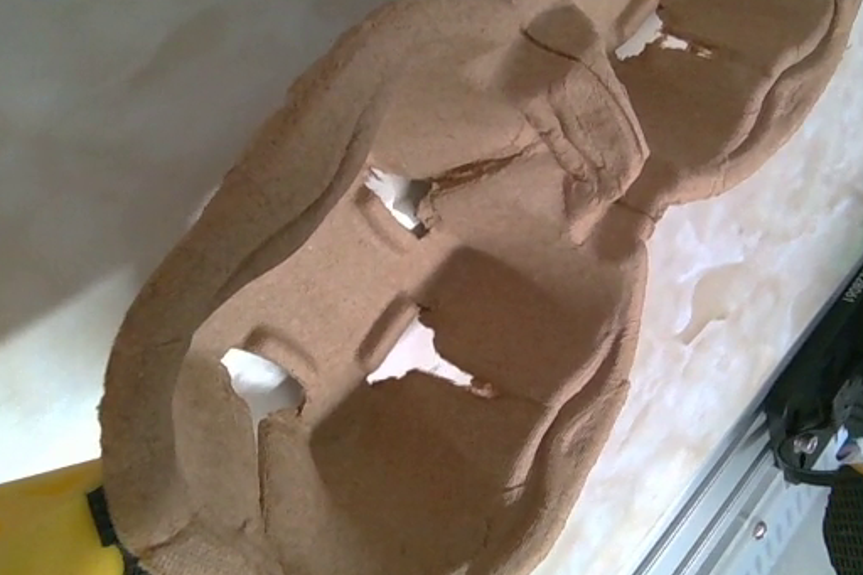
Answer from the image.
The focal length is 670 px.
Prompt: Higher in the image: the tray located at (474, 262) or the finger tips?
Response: the tray located at (474, 262)

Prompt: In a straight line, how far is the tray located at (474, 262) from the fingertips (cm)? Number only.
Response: 7.2

